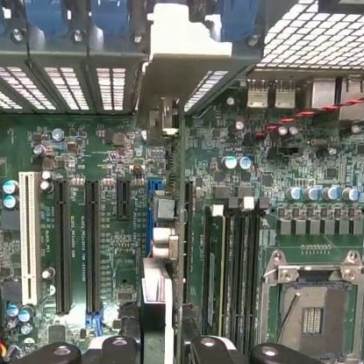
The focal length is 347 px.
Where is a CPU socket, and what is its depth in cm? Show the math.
Pixel: (312, 311)
Edge pixels: (261, 310), (363, 313)
Span in the image = sqrt((363 - 261)**2 + (313 - 310)**2) = 102 px
Physical span ~ 7.6 cm
Depth = focal length * physical span / span in the image = 347 * 7.6 / 102 = 25.9 cm
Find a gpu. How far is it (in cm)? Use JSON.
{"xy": [156, 306], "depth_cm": 12.7}
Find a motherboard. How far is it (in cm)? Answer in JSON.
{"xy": [94, 263], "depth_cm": 23.3}
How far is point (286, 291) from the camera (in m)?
0.241
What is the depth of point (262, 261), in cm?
24.1
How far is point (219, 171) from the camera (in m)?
0.234
